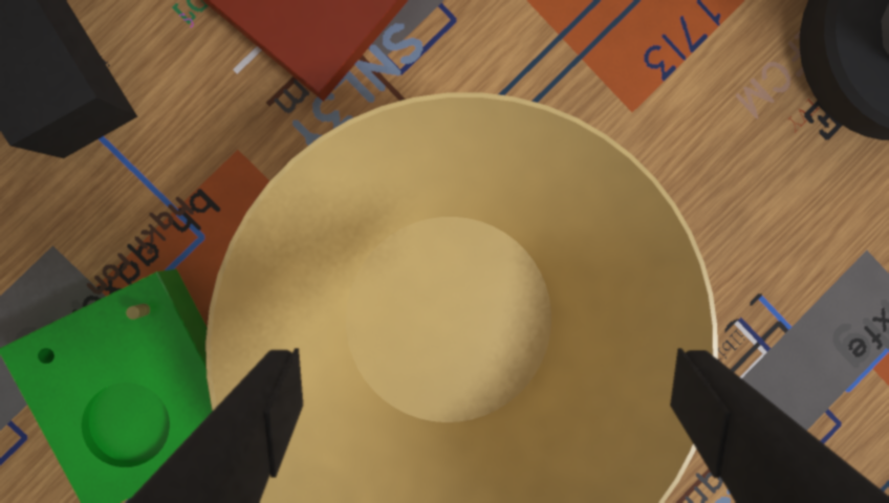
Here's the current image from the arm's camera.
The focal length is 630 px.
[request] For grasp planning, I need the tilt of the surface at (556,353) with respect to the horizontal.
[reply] ~65°
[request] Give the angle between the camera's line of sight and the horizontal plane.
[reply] ~86°
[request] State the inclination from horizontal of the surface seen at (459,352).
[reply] ~0°
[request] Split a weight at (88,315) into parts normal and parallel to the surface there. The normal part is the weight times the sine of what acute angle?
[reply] ~90°
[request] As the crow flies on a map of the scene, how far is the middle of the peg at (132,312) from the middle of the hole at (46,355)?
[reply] ~4.1 cm
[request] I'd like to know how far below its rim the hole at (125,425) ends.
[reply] ~0.6 cm
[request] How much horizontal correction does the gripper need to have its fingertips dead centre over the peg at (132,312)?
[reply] ~12.0 cm
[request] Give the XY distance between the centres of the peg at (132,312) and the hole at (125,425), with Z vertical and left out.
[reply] ~4.6 cm
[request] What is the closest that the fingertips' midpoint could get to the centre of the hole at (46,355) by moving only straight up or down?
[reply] ~15.7 cm
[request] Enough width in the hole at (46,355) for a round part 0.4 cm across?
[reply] yes
